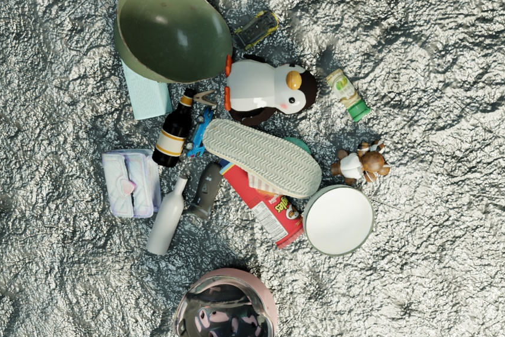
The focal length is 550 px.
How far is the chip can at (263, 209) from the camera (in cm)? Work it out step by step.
Opposite edges: (221, 160), (287, 245)
Real size parallel to the image plane ≈ 23.6 cm
Size in the image = √((287 - 221)² + (245 - 160)²) = 108 px
Distance from the camera = focal length · real size / size in the image = 550 · 23.6 / 108 = 120.2 cm
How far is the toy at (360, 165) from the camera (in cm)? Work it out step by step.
Opposite edges: (330, 171), (383, 157)
Real size parallel to the image plane ≈ 11.4 cm
Size in the image = √((383 - 330)² + (171 - 157)²) = 55 px
Distance from the camera = focal length · real size / size in the image = 550 · 11.4 / 55 = 114.0 cm
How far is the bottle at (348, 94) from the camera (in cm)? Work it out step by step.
Opposite edges: (331, 72), (363, 116)
Real size parallel to the image plane ≈ 11.2 cm
Size in the image = √((363 - 331)² + (116 - 72)²) = 54 px
Distance from the camera = focal length · real size / size in the image = 550 · 11.2 / 54 = 114.1 cm
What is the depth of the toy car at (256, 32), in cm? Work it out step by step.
Opposite edges: (236, 45), (277, 17)
Real size parallel to the image plane ≈ 10.4 cm
Size in the image = √((277 - 236)² + (45 - 17)²) = 50 px
Distance from the camera = focal length · real size / size in the image = 550 · 10.4 / 50 = 114.4 cm
